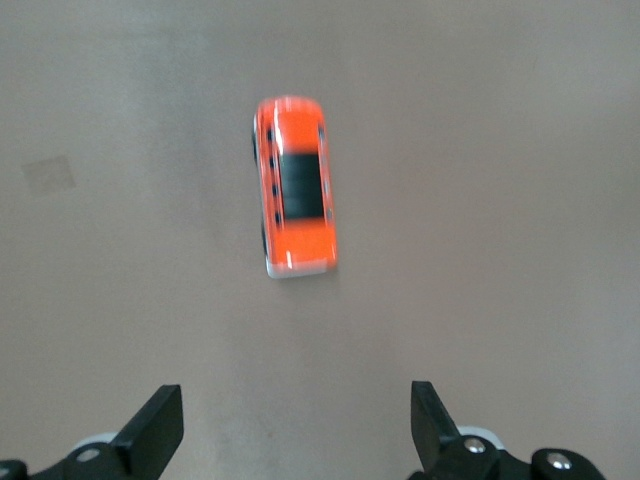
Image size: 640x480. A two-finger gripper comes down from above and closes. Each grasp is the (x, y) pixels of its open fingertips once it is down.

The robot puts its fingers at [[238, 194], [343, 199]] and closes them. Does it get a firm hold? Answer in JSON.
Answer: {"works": true}

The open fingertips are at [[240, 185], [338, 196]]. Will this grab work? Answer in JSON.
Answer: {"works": true}

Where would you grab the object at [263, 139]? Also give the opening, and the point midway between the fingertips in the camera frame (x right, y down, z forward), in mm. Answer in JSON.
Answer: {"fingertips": [[245, 192], [336, 185]], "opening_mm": 69, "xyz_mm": [-23, -41, 288]}

